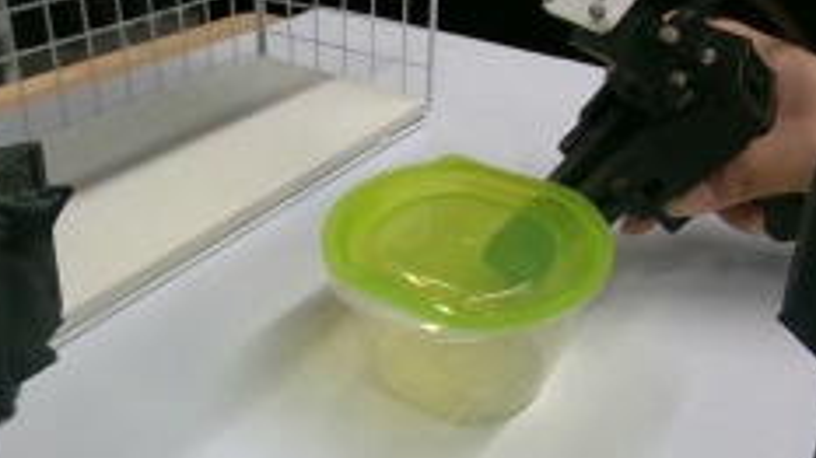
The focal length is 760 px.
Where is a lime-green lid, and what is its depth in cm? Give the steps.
Pixel: (467, 246)
Edge pixels: (333, 209), (602, 288)
Apparent span = √((602 − 333)² + (288 − 209)²) = 280 px
Actual span ≈ 10.2 cm
Depth = focal length × actual span ÷ apparent span = 760 × 10.2 ÷ 280 = 27.7 cm
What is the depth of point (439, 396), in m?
0.278
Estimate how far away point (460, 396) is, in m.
0.274
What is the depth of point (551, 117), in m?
0.530
